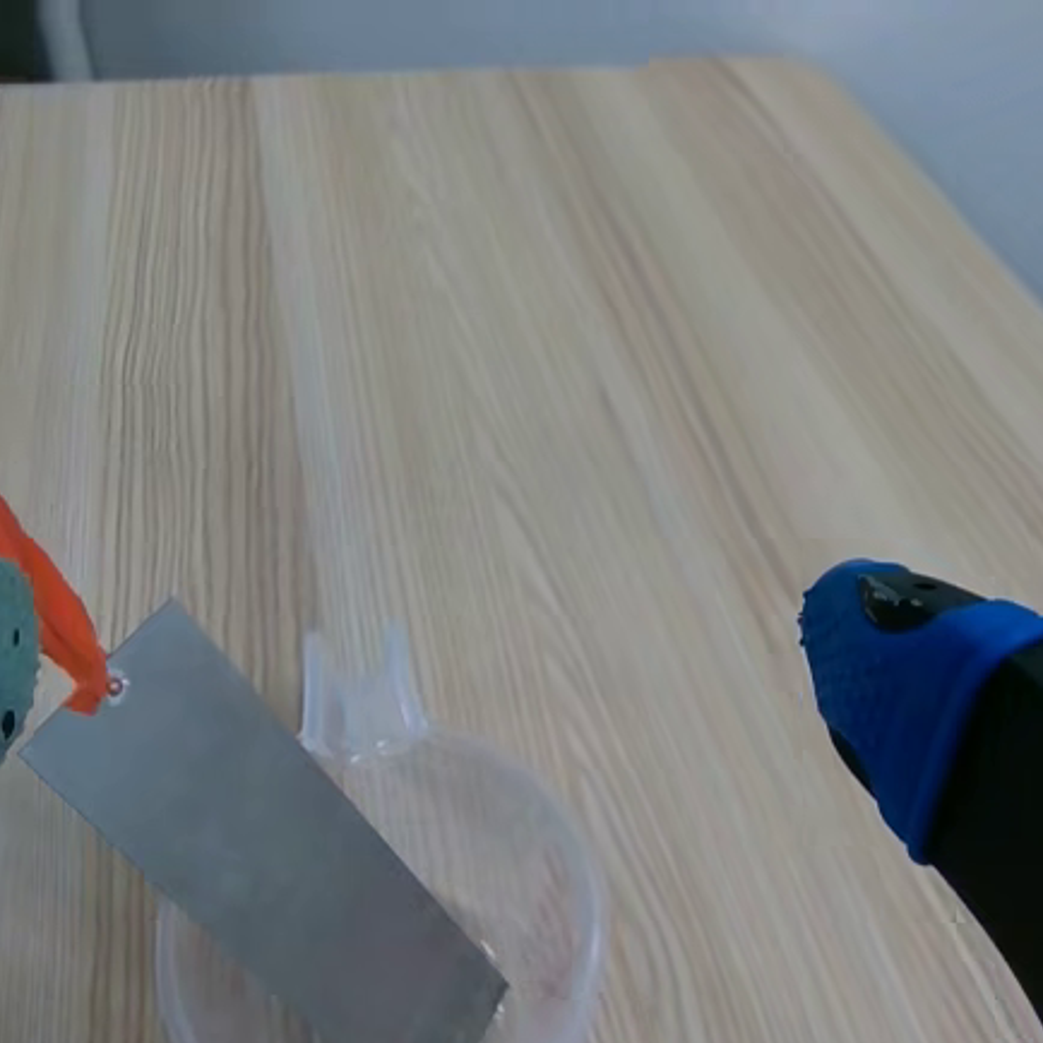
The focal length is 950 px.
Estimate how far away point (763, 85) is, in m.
0.624
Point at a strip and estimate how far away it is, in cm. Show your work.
Pixel: (267, 851)
Endpoints: (217, 944), (358, 810)
Size in pixels = √((358 - 217)² + (944 - 810)²) = 195 px
Real size ≈ 4.2 cm
Distance = focal length × real size / size in pixels = 950 × 4.2 / 195 = 20.5 cm
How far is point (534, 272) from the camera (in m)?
0.483
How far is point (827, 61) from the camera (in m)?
0.643
